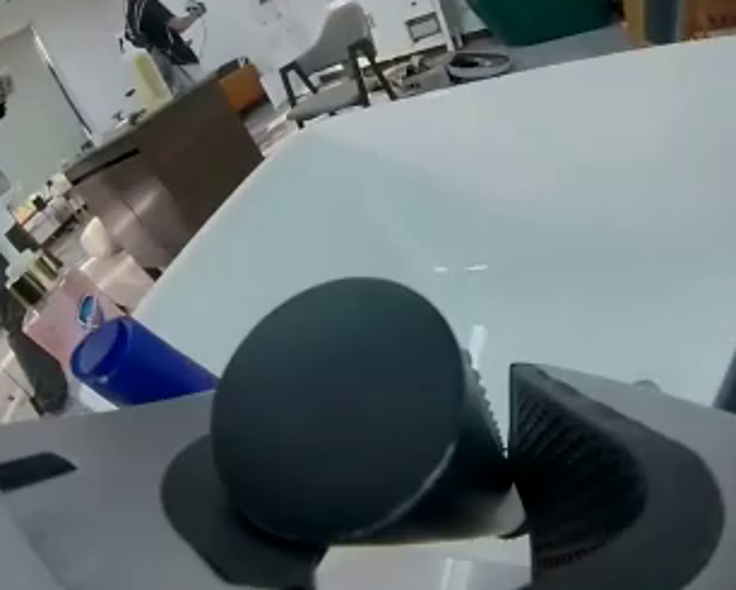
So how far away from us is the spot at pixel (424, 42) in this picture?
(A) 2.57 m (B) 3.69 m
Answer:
A
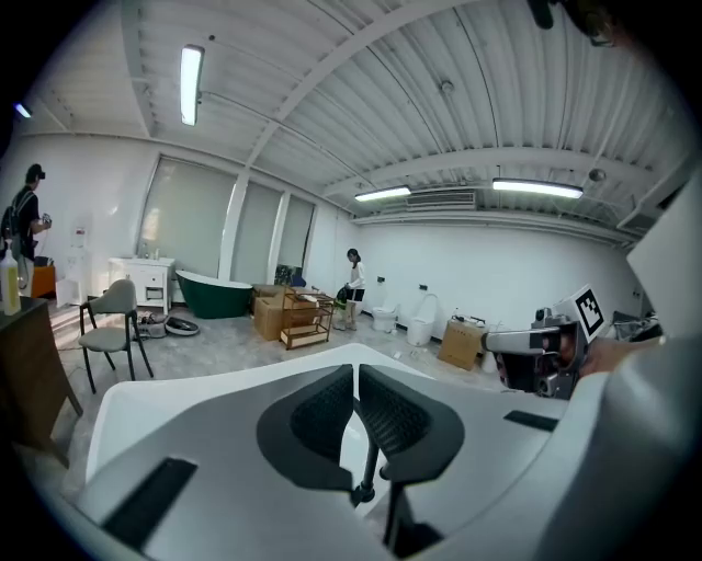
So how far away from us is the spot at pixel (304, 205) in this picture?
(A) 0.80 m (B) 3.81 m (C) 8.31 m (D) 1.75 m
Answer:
B
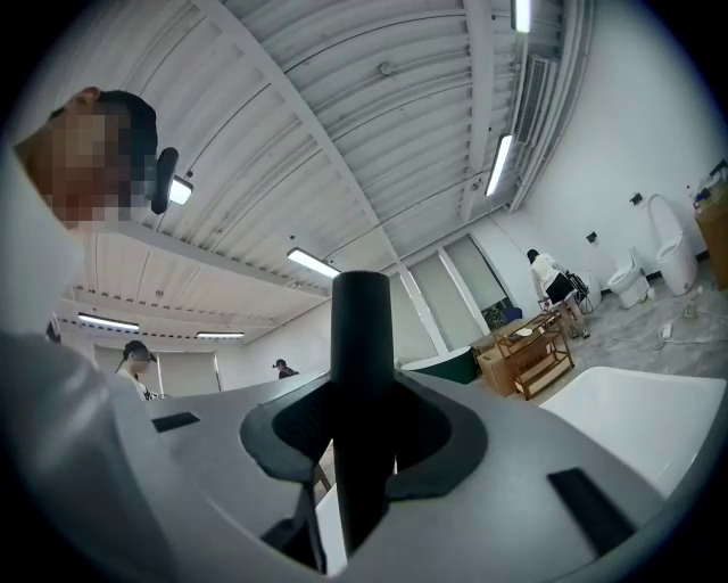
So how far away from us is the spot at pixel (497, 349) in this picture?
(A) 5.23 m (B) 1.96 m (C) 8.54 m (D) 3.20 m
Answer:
B
